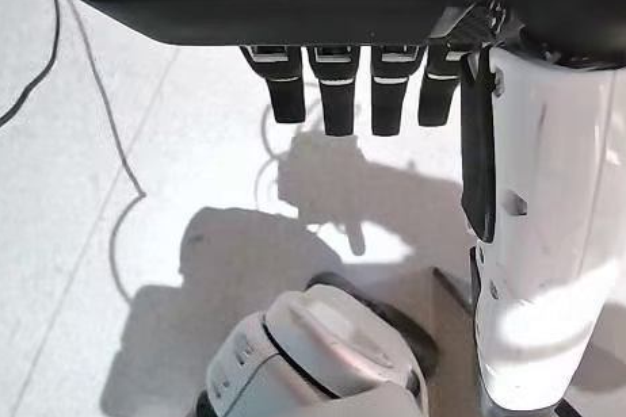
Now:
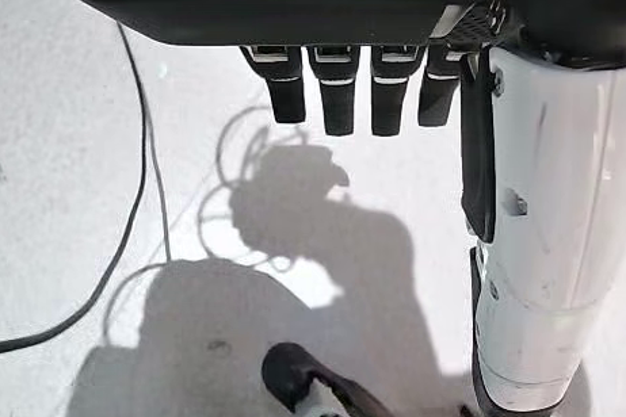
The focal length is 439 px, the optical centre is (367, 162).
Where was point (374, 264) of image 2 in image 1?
[332, 149]
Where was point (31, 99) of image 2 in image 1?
out of view
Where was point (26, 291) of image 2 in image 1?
[10, 213]
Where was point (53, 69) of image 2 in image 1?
out of view
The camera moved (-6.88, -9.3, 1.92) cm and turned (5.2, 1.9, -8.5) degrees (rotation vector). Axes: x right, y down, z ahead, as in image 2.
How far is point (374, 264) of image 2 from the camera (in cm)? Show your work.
Match in image 1: (332, 149)
Lens distortion: small
Without the rotation = (332, 149) rotated by (-5.2, -1.9, 8.5) degrees = (317, 183)
Disparity in y = 183 - 264 = -81 px
Pixels from centre = 183 - 162 = 21 px
Depth = (focal length × move down - pixels from centre × move ahead) / disparity = (439 × (-9.3) - 21 × 1.92) / (-81) = (-4082.7 - 40.32) / (-81) = -4123.02 / (-81) = 50.9 cm
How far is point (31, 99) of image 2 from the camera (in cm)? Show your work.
Match in image 1: out of view, so can't triangulate
Depth ≈ 48.1 cm
